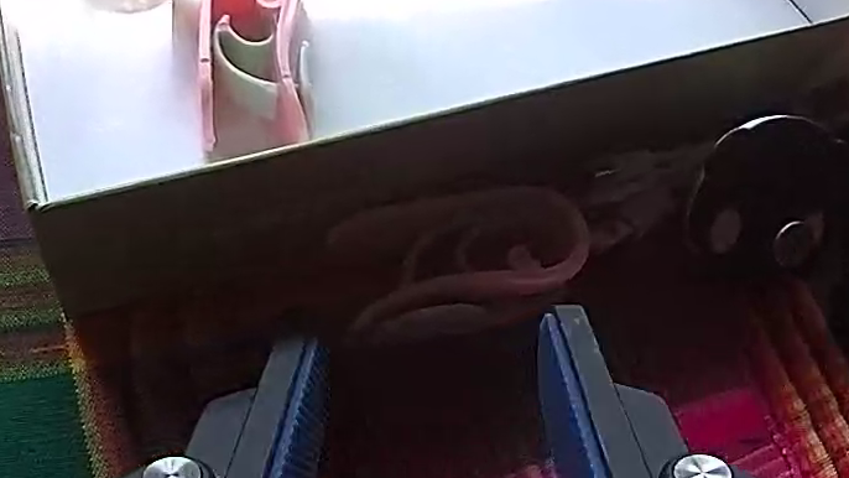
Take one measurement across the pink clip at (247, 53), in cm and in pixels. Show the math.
Real size ≈ 2.2 cm
Opposite edges: (200, 55), (305, 52)
Apparent size = √((305 − 200)² + (55 − 52)²) = 105 px
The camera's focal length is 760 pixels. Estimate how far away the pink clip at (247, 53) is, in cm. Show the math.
Distance = focal length × real size / apparent size = 760 × 2.2 / 105 = 15.9 cm
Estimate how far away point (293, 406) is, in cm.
9.4
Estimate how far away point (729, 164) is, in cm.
14.9
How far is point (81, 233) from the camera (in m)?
0.103
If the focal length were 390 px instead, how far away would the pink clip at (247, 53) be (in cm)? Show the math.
Distance = focal length × real size / apparent size = 390 × 2.2 / 105 = 8.2 cm
